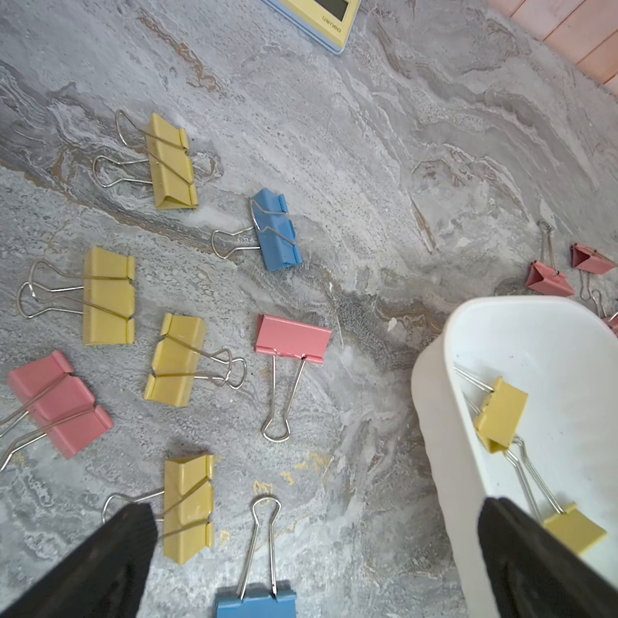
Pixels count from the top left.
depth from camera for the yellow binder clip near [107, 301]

It's roughly 19.6 cm from the lens.

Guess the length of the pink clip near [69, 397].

4.9 cm end to end.

